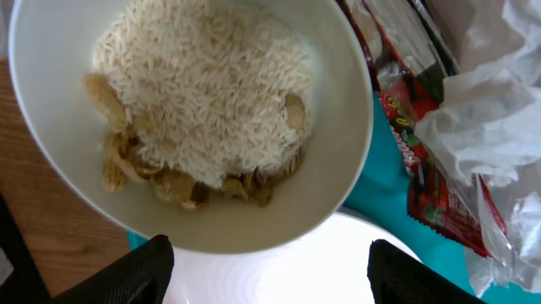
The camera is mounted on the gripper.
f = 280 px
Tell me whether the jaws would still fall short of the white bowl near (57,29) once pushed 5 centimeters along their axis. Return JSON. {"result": false}
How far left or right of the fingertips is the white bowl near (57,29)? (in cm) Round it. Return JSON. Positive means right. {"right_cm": -7}
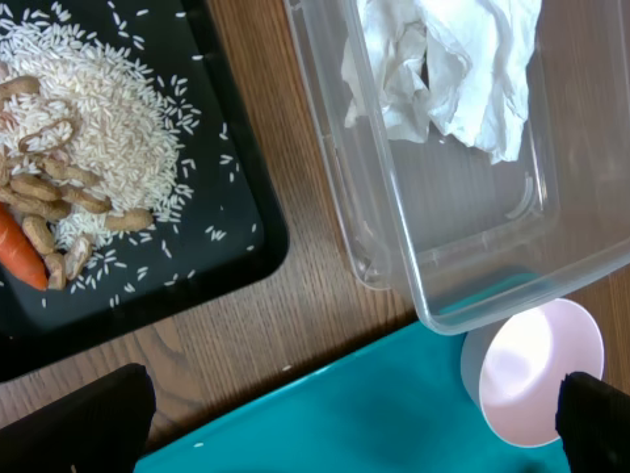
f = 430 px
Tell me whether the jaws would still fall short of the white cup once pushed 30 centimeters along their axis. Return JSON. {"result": false}
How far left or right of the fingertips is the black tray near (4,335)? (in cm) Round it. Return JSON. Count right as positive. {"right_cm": -21}
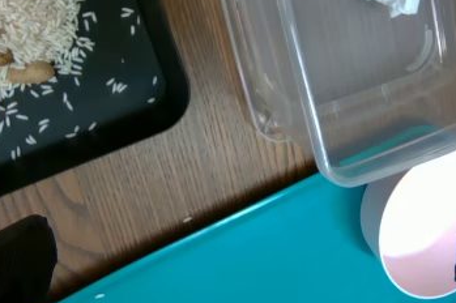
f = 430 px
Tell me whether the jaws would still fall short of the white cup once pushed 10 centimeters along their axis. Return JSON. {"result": true}
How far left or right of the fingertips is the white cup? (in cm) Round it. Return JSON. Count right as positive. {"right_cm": 15}
